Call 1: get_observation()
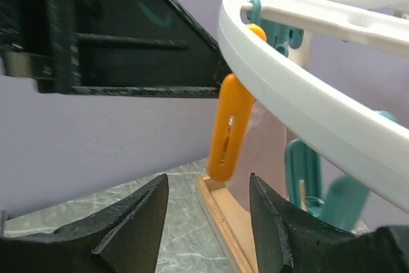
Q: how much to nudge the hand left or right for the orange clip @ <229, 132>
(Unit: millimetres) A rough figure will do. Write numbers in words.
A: Right by eleven millimetres
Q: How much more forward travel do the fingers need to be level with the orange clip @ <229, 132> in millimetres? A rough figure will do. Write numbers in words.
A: Seven millimetres
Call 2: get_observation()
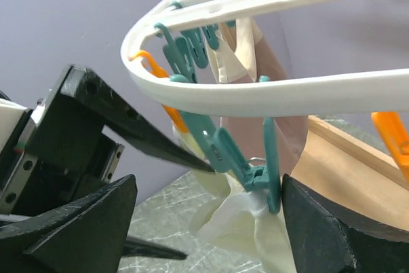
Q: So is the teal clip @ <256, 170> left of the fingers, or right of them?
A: Right
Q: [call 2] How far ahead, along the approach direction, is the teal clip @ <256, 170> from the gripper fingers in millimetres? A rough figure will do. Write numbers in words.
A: Eight millimetres
